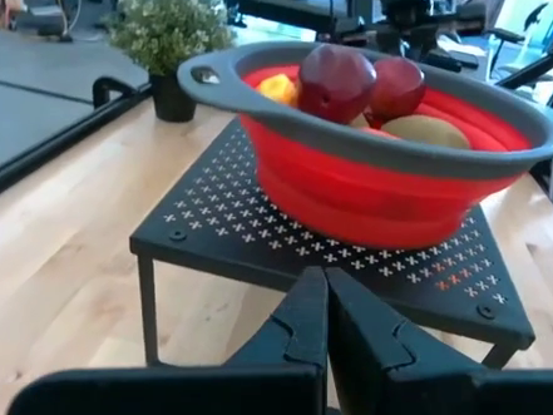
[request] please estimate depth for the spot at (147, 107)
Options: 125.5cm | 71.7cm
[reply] 71.7cm
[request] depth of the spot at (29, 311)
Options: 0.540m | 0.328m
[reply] 0.328m
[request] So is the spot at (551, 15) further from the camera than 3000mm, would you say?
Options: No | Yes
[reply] Yes
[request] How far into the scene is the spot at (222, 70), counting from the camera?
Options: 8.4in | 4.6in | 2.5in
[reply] 8.4in
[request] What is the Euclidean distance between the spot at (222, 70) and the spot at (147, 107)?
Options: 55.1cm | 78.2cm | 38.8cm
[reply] 55.1cm
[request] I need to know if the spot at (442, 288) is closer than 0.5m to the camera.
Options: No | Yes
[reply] Yes
